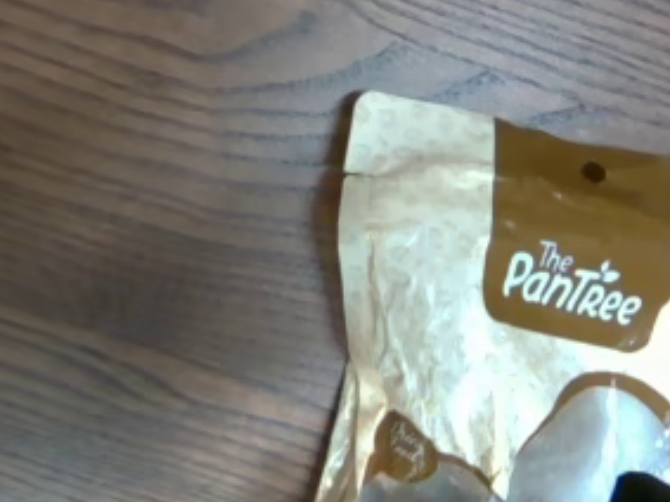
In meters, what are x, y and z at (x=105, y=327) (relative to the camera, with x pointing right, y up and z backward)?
(-0.078, -0.026, -0.253)

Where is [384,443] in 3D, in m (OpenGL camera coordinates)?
(0.015, -0.061, -0.249)

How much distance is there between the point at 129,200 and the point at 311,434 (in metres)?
0.102

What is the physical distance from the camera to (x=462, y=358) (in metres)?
0.228

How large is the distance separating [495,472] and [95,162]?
0.509ft

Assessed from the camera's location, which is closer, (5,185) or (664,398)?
(5,185)

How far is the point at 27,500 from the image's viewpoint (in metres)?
0.259

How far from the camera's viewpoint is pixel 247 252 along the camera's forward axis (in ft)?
0.838

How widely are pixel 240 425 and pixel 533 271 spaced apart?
0.110 metres

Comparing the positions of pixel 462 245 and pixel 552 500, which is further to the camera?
pixel 552 500

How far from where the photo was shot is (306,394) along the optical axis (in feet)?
0.875

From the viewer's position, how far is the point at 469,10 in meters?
0.253

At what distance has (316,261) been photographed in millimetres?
259

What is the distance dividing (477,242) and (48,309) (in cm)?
14.0

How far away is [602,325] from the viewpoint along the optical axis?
0.251 meters

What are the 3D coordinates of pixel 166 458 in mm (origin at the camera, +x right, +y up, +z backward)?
(-59, -72, -264)

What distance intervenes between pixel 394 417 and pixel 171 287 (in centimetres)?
8.3

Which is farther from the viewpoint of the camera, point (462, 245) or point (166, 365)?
point (166, 365)

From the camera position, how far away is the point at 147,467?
0.864 feet

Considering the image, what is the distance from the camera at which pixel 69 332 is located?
0.252m

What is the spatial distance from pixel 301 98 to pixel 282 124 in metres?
0.010
